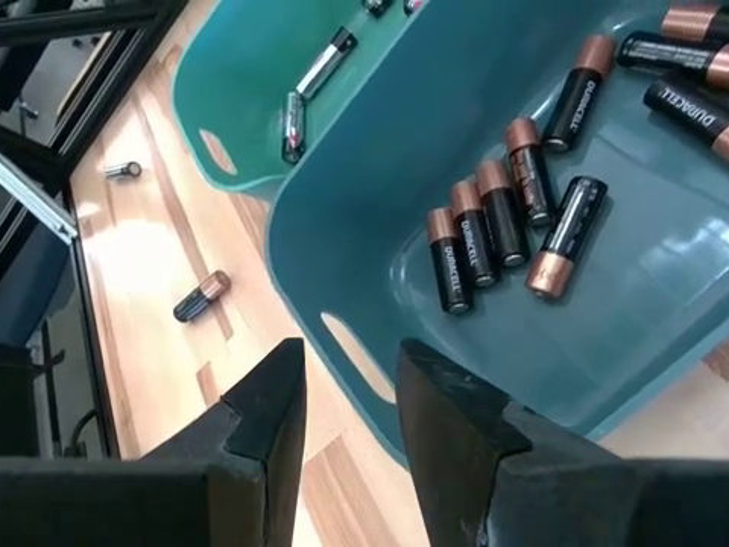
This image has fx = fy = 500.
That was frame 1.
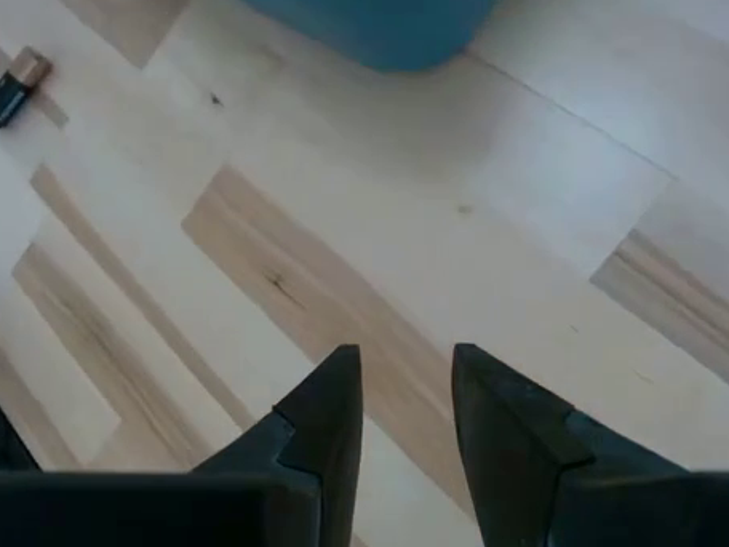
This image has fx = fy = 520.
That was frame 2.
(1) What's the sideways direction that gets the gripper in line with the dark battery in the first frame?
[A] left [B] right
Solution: B
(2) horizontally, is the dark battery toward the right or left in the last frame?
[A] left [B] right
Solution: A
